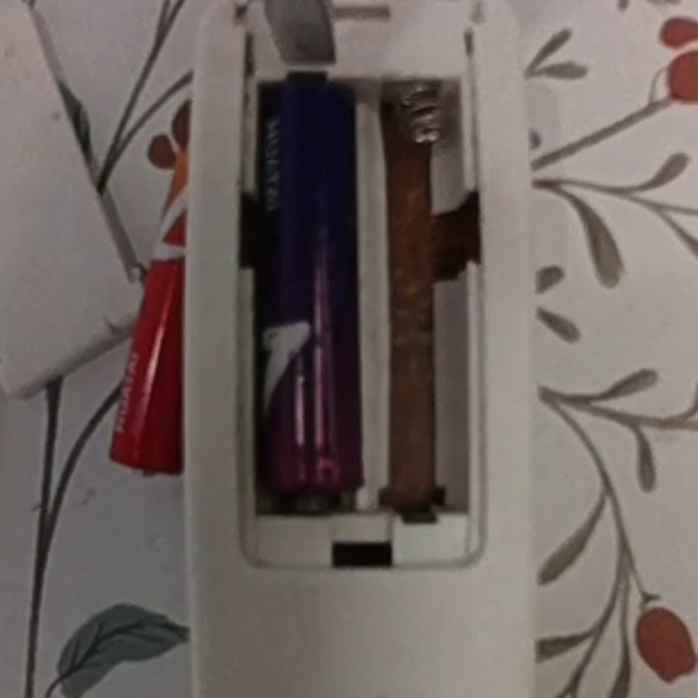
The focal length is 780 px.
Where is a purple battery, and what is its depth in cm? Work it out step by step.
Location: (310, 438)
Opposite edges: (305, 78), (311, 508)
Size in pixels = sqrt((311 - 305)^2 + (508 - 78)^2) = 430 px
Physical size ≈ 4.4 cm
Depth = focal length * physical size / size in pixels = 780 * 4.4 / 430 = 8.0 cm
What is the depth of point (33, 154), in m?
0.107
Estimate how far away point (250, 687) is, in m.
0.075
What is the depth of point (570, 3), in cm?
9.4
